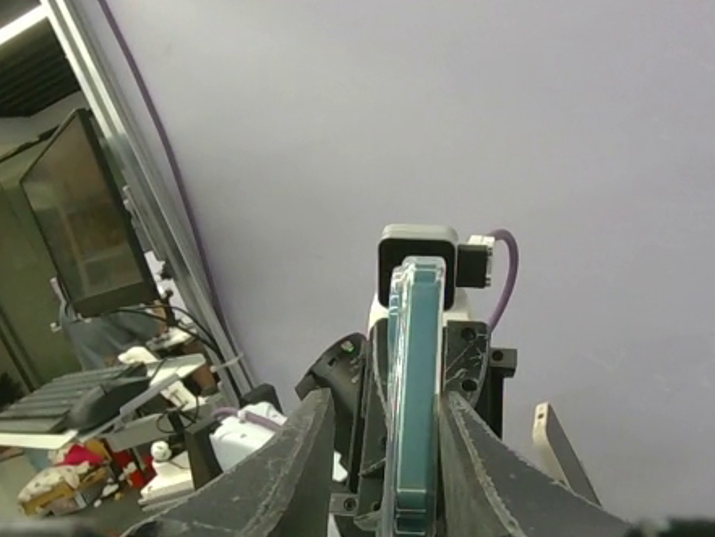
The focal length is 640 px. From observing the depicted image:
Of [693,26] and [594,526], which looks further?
[693,26]

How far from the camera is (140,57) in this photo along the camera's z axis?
0.81 metres

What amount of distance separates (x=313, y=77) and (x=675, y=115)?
0.40 metres

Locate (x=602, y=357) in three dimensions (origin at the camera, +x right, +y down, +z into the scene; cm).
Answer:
(28.6, 10.4, 71.8)

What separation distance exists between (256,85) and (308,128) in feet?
0.27

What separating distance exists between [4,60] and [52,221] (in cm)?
403.7

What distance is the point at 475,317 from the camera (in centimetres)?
74.6

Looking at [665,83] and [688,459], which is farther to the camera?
[688,459]

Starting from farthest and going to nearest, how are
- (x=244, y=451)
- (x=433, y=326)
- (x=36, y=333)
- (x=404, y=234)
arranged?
1. (x=36, y=333)
2. (x=244, y=451)
3. (x=404, y=234)
4. (x=433, y=326)

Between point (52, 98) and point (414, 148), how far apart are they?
4696mm

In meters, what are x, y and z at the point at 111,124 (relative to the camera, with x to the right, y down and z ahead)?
(-0.311, -0.181, 0.835)

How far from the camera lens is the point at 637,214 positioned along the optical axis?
671 millimetres

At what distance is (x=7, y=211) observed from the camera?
15.646ft

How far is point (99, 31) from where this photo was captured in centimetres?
82.5

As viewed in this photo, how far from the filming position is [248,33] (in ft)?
2.51

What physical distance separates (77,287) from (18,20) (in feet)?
12.49

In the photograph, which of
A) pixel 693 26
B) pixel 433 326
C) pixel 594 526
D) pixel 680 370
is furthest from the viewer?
pixel 680 370

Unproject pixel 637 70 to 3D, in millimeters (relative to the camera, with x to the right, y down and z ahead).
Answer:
(285, -201, 639)

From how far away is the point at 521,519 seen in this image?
7.3cm

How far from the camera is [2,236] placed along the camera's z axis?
478.4 centimetres

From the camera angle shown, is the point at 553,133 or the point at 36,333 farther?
the point at 36,333

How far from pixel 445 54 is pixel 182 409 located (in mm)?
537

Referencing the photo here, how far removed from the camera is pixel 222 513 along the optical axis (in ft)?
0.26
